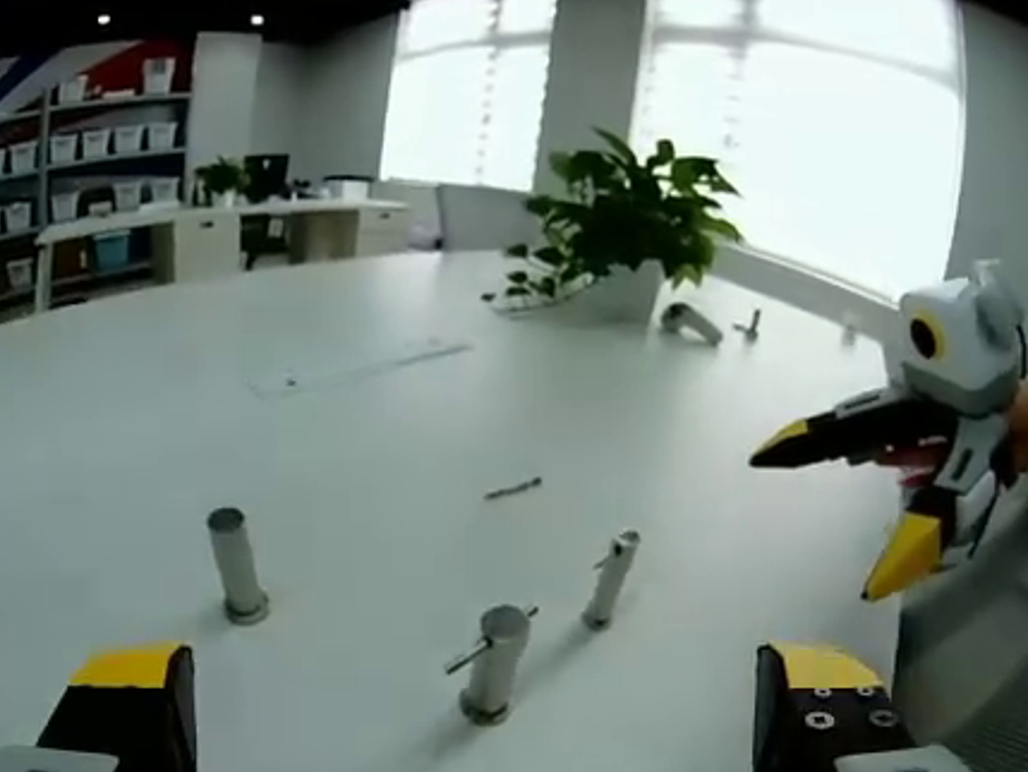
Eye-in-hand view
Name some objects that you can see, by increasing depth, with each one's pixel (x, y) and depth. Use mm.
metal cylinder: [487, 698]; 208 mm
metal cylinder: [245, 600]; 243 mm
metal cylinder: [617, 564]; 253 mm
green potted plant: [621, 224]; 844 mm
green potted plant: [224, 178]; 2740 mm
white plastic bin: [156, 73]; 3317 mm
white plastic bin: [125, 140]; 3438 mm
white plastic bin: [161, 135]; 3679 mm

